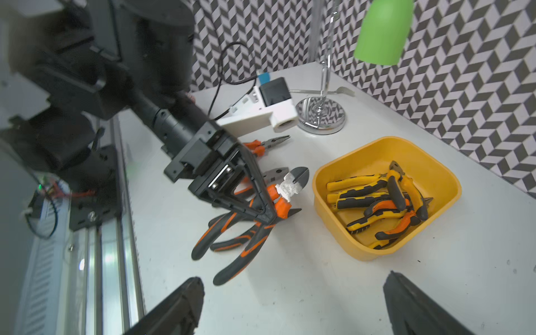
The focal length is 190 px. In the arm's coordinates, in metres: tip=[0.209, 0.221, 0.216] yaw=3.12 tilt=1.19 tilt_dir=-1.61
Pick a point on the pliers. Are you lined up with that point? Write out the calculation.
Pliers: pixel (257, 147)
Where the gripper would land if it went straight down: (273, 324)
Error right in the image ≈ -0.042 m
Error up in the image ≈ 0.297 m
Image right, in the arm's axes = (cos(yaw), sin(yaw)) = (cos(3.12), sin(3.12)) = (-1.000, 0.022)
Image up, in the arm's axes = (-sin(yaw), cos(yaw)) = (-0.022, -1.000)
Move = error right × image right + error up × image up = -0.042 × (-1.000, 0.022) + 0.297 × (-0.022, -1.000) = (0.035, -0.298) m
New position = tip + move = (0.209, 0.221) + (0.035, -0.298) = (0.244, -0.077) m
Distance to move = √(0.035² + (-0.298)²) = 0.300 m
Lined up (within 0.02 m)? 0.300 ≥ 0.02, so no
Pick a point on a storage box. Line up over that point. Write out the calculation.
Storage box: pixel (369, 159)
Where the gripper would land if it went straight down: (273, 324)
Error right in the image ≈ 0.205 m
Error up in the image ≈ 0.273 m
Image right, in the arm's axes = (cos(yaw), sin(yaw)) = (cos(3.12), sin(3.12)) = (-1.000, 0.022)
Image up, in the arm's axes = (-sin(yaw), cos(yaw)) = (-0.022, -1.000)
Move = error right × image right + error up × image up = 0.205 × (-1.000, 0.022) + 0.273 × (-0.022, -1.000) = (-0.211, -0.268) m
New position = tip + move = (0.209, 0.221) + (-0.211, -0.268) = (-0.002, -0.047) m
Distance to move = √((-0.211)² + (-0.268)²) = 0.341 m
Lined up already (within 0.02 m)? 0.341 ≥ 0.02, so no
